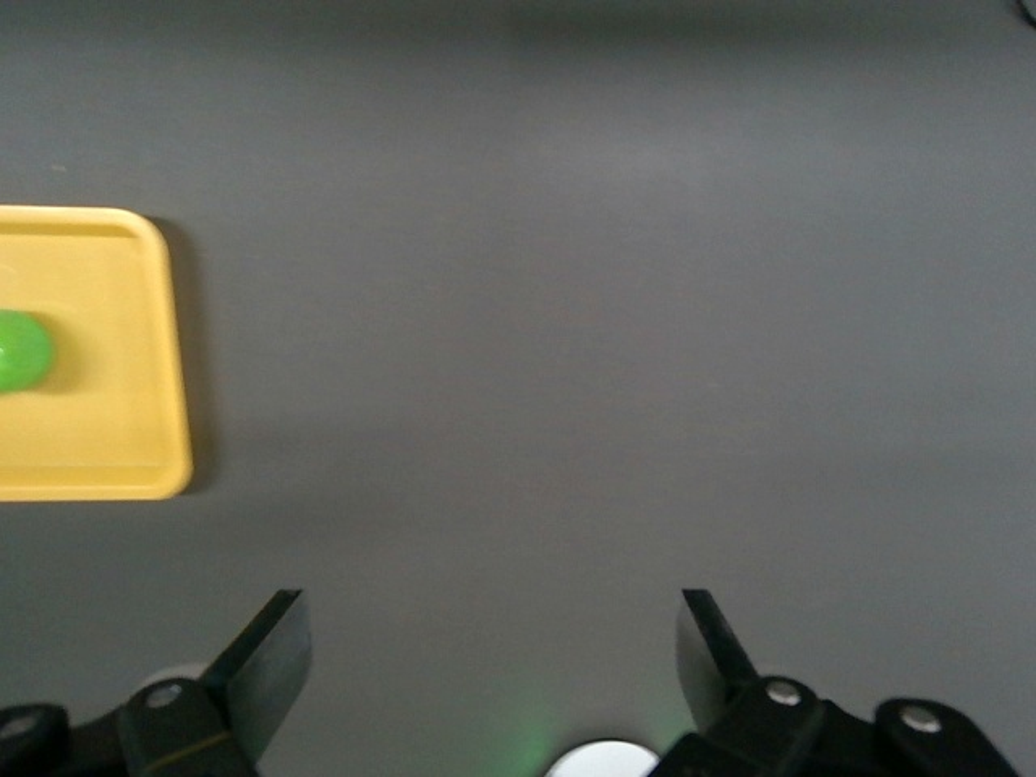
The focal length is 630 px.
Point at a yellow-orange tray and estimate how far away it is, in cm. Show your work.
Pixel: (99, 433)
Edges: (95, 209), (95, 499)
Size in the image = 499 - 209 = 290 px
Actual size ≈ 26.3 cm
Depth = focal length × actual size / size in the image = 630 × 26.3 / 290 = 57.1 cm
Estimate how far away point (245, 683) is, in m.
0.117
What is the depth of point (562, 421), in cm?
62.8
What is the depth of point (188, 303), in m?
0.570
